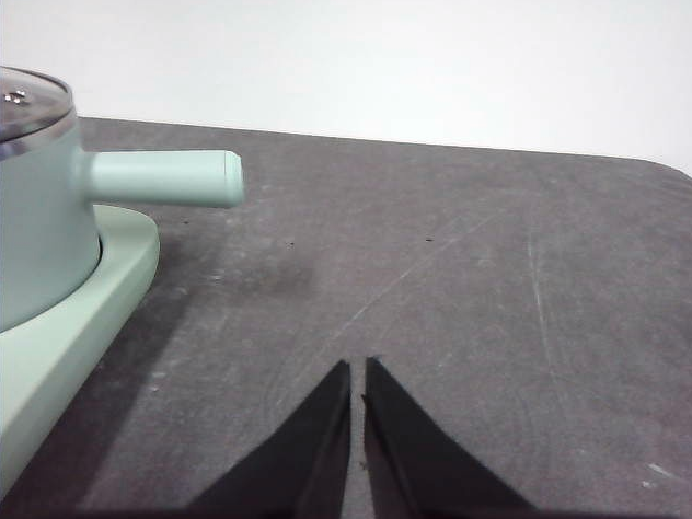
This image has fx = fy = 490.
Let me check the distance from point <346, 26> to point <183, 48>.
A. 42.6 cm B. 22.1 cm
B.
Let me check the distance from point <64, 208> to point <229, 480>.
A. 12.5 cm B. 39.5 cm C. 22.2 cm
C.
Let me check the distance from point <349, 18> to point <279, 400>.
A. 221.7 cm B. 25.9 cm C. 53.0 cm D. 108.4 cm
C.
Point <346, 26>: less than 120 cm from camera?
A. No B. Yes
B.
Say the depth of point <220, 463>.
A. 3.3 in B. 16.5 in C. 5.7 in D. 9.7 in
D.
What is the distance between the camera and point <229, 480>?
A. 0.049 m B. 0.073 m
B.
